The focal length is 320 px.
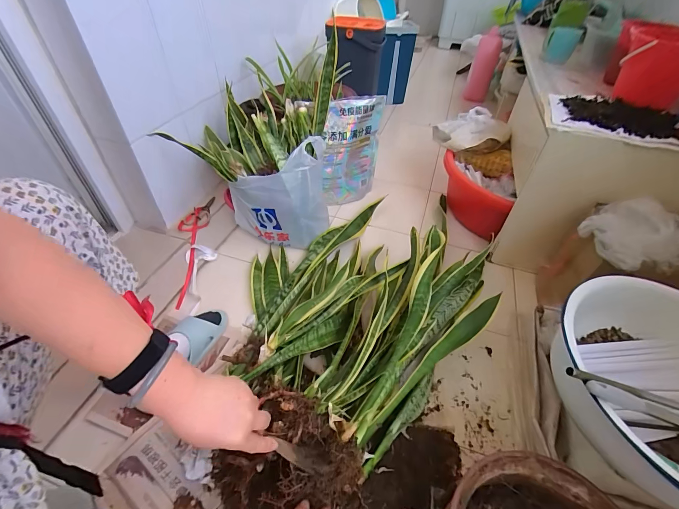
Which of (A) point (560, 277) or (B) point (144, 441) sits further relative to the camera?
(A) point (560, 277)

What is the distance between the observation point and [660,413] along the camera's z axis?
45.0 centimetres

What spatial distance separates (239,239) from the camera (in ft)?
3.318

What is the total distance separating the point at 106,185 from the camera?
0.873 metres

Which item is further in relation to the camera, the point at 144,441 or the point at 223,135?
the point at 223,135

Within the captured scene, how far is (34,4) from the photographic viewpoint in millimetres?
612

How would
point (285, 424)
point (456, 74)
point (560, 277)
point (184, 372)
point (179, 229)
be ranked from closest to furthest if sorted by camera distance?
point (184, 372), point (285, 424), point (560, 277), point (179, 229), point (456, 74)

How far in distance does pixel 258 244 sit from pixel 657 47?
3.894ft

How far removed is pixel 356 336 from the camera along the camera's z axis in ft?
2.612

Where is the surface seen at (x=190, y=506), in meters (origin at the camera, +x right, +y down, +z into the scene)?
(-0.253, 0.429, 0.549)

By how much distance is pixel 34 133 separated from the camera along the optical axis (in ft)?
2.409

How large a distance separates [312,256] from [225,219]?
34.0cm

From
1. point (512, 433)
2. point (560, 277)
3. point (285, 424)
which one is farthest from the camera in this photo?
point (560, 277)

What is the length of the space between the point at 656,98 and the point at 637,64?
0.113 meters

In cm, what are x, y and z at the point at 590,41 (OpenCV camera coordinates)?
(95.6, -81.1, 123.1)

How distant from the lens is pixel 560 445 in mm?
594

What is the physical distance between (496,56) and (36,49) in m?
2.137

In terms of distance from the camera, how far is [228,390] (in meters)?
0.372

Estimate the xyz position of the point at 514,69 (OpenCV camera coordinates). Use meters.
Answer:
(0.796, -0.842, 1.472)

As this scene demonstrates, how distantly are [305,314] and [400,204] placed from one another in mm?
661

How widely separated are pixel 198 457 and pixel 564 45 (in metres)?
1.663

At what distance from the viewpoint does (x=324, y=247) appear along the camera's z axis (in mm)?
956
